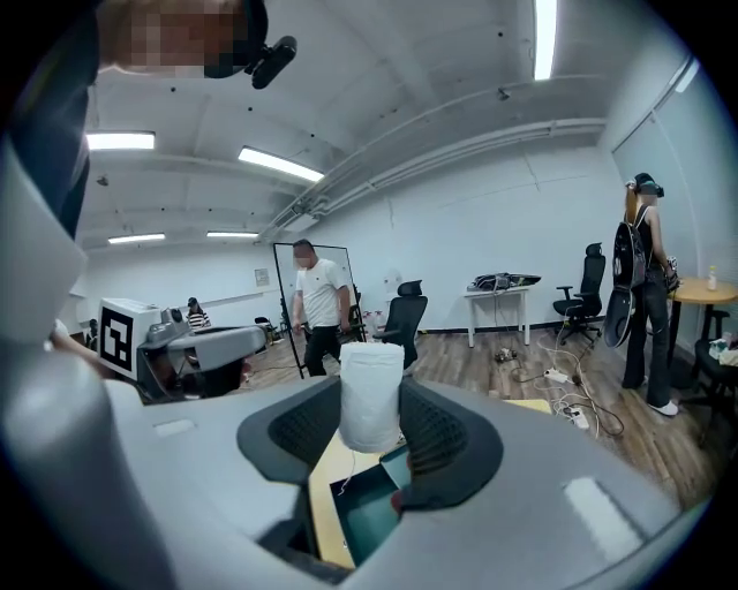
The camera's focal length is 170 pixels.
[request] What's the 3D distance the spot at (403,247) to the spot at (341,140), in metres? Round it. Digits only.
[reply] 2.05
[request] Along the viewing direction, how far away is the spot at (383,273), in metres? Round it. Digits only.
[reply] 3.23
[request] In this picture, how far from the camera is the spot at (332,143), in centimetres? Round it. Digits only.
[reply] 224
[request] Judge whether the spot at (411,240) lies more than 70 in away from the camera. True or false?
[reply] true
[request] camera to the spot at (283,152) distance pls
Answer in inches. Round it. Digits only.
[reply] 87
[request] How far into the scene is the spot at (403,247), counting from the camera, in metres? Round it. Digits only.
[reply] 2.93
